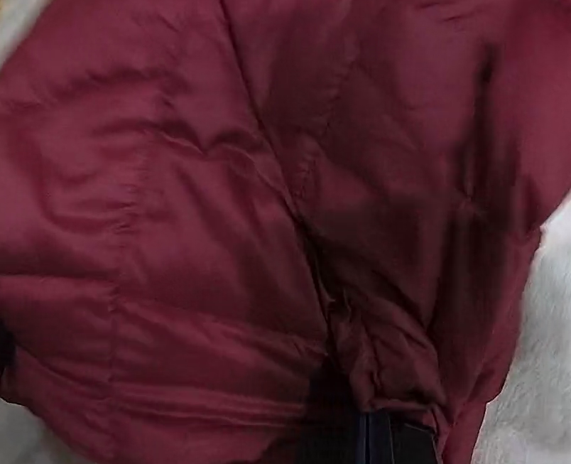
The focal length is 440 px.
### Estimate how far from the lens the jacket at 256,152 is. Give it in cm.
13.8cm from the camera.

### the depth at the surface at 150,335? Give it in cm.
About 12.6cm from the camera.

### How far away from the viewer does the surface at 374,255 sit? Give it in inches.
4.6in or so.

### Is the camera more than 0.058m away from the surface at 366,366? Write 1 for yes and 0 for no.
1

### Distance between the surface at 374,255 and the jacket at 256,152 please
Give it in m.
Approximately 0.051m.

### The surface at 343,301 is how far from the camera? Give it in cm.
The surface at 343,301 sits about 12.2cm away.

